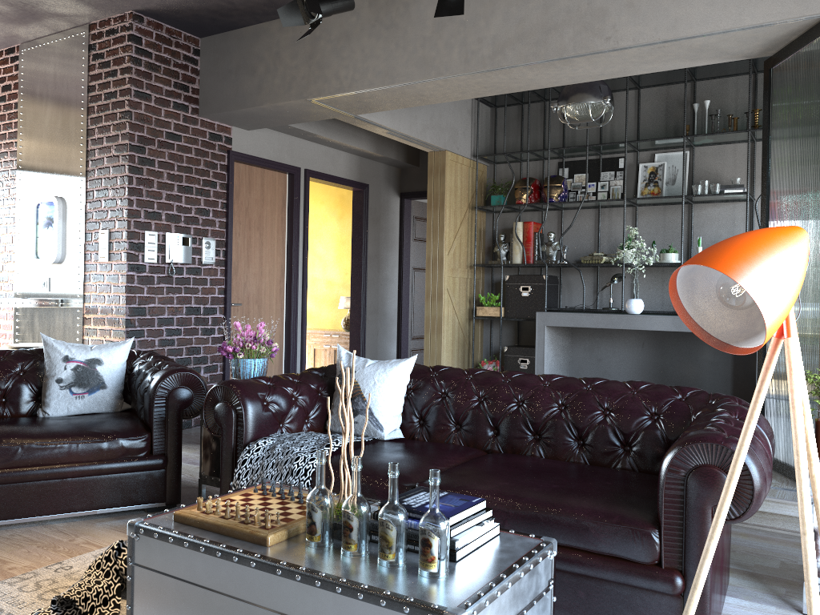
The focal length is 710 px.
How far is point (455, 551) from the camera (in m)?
2.229
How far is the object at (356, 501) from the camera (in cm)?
209.6
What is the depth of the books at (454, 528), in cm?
224.7
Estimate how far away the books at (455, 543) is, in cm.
223.7
